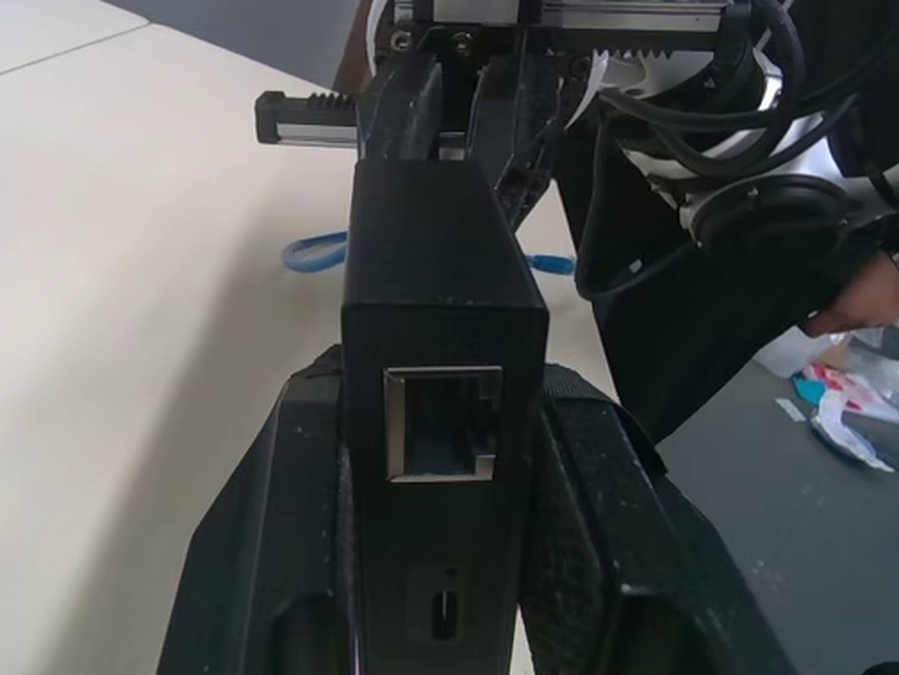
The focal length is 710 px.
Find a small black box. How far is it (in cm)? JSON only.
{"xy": [445, 311], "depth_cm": 7.0}
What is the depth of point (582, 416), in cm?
7.4
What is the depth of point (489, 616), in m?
0.081
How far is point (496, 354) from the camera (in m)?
0.070
